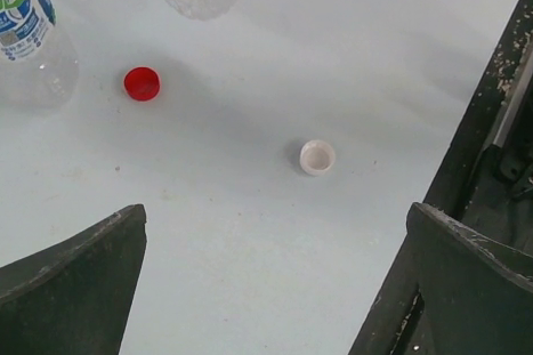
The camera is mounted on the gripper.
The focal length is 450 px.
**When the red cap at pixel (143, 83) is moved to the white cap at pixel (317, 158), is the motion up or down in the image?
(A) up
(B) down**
B

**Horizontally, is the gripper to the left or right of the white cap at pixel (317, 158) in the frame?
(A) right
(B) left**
B

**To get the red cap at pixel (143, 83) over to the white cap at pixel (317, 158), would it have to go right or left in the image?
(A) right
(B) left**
A

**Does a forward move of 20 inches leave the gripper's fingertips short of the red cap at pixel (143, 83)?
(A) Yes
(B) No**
B

